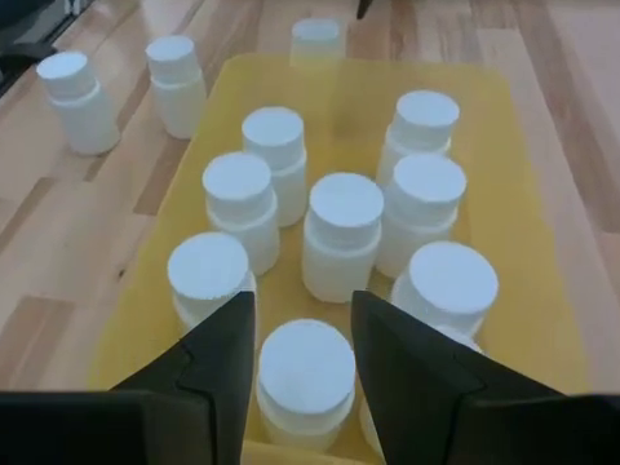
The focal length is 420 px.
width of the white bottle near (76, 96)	35 millimetres
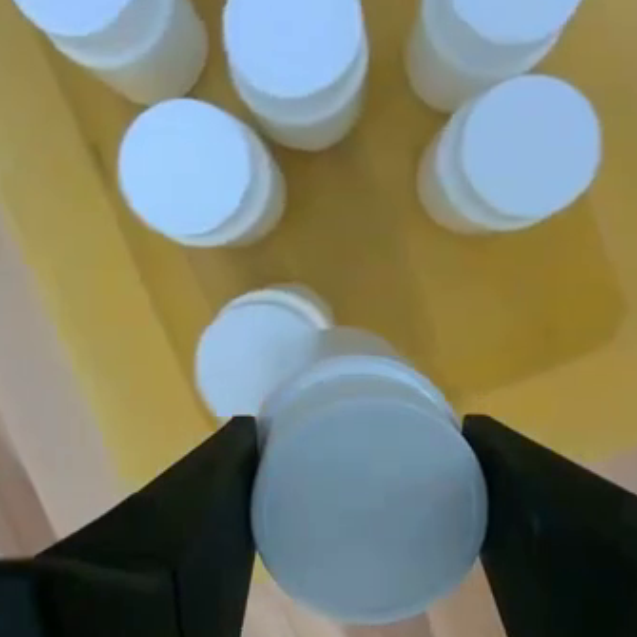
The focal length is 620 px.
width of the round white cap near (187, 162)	35 millimetres
